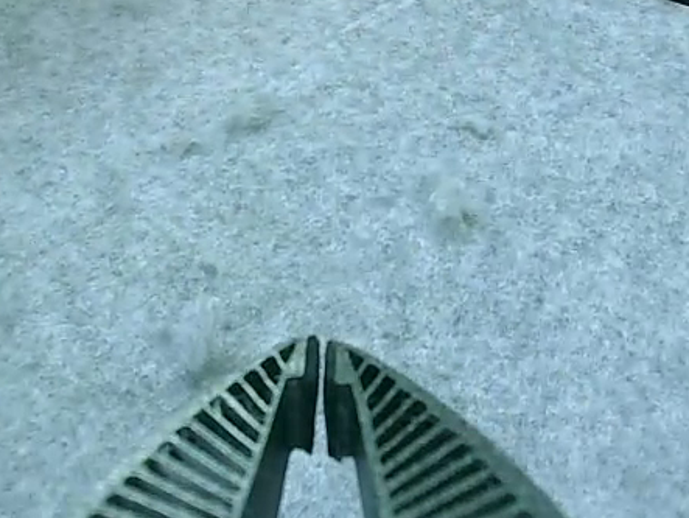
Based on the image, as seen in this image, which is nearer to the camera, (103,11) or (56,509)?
(56,509)

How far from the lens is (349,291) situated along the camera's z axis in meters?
0.227

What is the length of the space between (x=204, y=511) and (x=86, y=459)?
0.117 m

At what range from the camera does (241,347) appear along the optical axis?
0.214 metres

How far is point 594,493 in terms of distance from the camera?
18.7 cm

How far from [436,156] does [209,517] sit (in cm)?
19.8

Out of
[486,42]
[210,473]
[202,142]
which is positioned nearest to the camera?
[210,473]

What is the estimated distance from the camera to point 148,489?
3.66 inches

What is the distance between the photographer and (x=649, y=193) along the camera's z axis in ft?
0.841

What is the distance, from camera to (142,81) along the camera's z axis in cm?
29.4

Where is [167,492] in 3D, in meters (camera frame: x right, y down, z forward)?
(-0.022, 0.029, 0.092)

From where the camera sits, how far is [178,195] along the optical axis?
0.253m

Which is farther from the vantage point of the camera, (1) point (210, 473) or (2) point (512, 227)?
(2) point (512, 227)

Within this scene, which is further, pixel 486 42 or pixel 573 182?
pixel 486 42

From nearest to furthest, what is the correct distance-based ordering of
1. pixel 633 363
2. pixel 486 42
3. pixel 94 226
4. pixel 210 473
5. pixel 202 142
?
pixel 210 473, pixel 633 363, pixel 94 226, pixel 202 142, pixel 486 42

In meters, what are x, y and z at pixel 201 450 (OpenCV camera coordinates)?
(-0.020, 0.027, 0.101)

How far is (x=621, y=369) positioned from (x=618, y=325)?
1.6 centimetres

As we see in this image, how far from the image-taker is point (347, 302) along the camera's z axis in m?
0.225

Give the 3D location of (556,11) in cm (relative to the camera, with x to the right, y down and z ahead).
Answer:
(10.3, -12.1, 33.3)

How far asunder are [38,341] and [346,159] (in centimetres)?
12.2

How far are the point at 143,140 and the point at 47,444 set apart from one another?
0.122 metres

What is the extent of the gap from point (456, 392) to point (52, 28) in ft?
0.803

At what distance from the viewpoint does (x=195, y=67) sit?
301 millimetres
